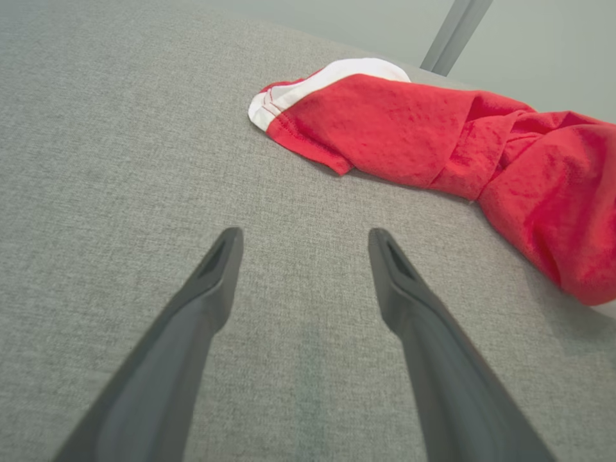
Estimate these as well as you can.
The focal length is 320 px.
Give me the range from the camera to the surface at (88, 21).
Roughly 24.4 centimetres
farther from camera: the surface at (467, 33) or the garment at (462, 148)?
The surface at (467, 33)
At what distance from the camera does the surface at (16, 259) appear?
Roughly 11.9 centimetres
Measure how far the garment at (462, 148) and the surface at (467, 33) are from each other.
Roughly 61.6 centimetres
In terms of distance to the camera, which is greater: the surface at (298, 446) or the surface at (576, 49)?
The surface at (576, 49)
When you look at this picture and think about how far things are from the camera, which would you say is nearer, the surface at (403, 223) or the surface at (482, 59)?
The surface at (403, 223)
